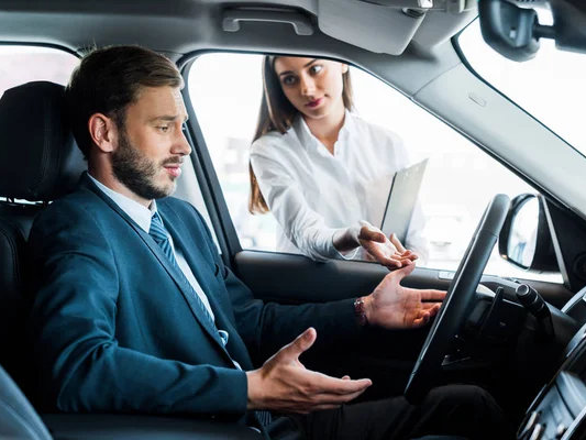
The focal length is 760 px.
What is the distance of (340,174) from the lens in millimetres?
2947

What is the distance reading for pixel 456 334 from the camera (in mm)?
1715

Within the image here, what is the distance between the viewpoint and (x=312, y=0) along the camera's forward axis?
203cm

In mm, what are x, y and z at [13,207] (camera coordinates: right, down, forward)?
(-666, -30, 1831)

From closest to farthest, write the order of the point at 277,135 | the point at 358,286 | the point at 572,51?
the point at 572,51, the point at 358,286, the point at 277,135

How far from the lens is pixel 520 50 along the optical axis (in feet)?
4.02

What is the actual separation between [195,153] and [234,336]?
0.94m

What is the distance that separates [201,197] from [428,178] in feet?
2.69

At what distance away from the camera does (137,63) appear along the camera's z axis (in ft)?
6.03

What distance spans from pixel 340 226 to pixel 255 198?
34cm

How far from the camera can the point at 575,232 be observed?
6.56ft

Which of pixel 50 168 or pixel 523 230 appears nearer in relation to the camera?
pixel 50 168

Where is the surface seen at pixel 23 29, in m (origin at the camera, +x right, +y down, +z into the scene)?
(-0.83, -0.59, 2.36)

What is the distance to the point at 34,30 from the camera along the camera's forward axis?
237cm

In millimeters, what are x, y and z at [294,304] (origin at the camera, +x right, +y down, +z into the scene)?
(4, 275, 2504)

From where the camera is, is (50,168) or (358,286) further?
(358,286)

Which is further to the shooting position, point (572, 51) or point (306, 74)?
point (306, 74)

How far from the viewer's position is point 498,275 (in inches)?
90.1

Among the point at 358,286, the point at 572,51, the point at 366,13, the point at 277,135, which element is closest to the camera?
the point at 572,51

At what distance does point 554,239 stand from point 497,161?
0.86 feet

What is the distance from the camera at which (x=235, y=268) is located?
8.76 feet

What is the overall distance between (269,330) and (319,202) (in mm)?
915

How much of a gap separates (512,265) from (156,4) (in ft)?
4.20
